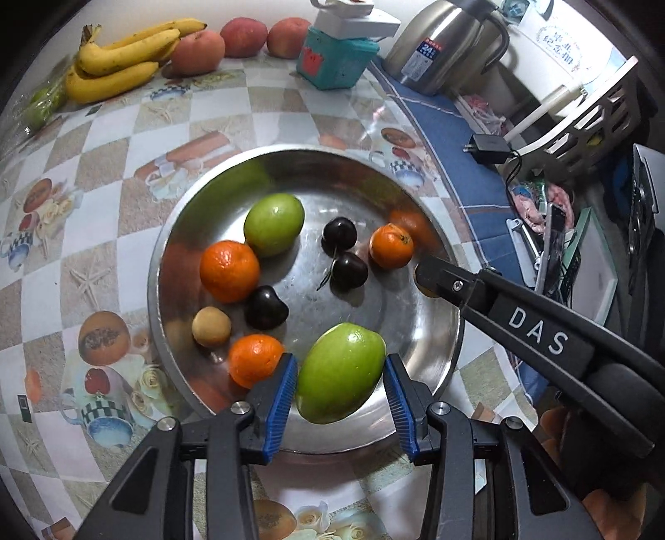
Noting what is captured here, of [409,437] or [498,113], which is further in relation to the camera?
[498,113]

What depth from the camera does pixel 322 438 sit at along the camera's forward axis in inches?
5.92

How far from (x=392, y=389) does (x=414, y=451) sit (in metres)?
0.037

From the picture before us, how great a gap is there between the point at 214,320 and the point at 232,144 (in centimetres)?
16.9

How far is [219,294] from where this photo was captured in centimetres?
14.6

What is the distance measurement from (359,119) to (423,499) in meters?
0.419

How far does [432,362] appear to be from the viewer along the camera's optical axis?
193mm

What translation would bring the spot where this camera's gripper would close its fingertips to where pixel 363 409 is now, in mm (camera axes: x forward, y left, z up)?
(48, -20, -54)

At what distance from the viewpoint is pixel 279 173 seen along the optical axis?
7.47 inches

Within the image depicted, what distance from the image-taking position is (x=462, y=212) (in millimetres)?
288

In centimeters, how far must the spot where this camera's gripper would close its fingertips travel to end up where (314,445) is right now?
6.5

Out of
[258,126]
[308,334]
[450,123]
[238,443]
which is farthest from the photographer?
[450,123]

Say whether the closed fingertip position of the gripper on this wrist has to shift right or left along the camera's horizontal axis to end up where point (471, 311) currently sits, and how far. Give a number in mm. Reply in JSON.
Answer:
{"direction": "right", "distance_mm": 43}

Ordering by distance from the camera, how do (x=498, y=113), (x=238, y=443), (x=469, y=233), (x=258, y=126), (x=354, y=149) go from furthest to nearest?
1. (x=498, y=113)
2. (x=469, y=233)
3. (x=354, y=149)
4. (x=258, y=126)
5. (x=238, y=443)

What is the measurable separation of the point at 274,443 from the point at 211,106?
307mm

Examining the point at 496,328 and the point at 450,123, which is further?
the point at 450,123

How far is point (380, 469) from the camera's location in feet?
0.548

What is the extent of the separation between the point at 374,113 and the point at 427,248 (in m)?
0.214

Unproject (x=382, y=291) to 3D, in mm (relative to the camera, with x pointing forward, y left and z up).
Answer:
(215, -39, 0)

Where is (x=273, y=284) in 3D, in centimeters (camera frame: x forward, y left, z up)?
(18.4, 4.7, 0.6)

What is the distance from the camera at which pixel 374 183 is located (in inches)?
8.41

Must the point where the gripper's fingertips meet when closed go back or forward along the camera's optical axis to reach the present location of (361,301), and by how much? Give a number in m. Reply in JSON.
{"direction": "forward", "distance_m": 0.075}

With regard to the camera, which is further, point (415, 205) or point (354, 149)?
point (354, 149)

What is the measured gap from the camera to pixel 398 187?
0.212 metres

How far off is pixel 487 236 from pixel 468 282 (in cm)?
24.8

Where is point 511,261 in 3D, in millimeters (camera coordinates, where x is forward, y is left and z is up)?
(310, -257, 46)

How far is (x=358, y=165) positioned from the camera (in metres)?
0.203
